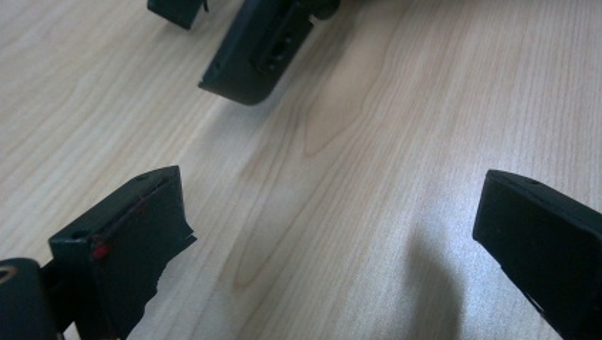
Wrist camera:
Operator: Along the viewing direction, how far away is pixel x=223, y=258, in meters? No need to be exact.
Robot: 0.11 meters
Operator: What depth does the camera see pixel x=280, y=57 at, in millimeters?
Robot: 110 millimeters
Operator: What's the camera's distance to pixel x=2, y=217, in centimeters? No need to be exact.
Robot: 13 centimeters
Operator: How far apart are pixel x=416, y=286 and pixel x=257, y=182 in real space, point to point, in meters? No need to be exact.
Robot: 0.07 meters
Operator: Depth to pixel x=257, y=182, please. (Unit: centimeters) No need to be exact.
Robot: 13 centimeters
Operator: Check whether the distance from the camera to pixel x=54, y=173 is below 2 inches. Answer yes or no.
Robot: no
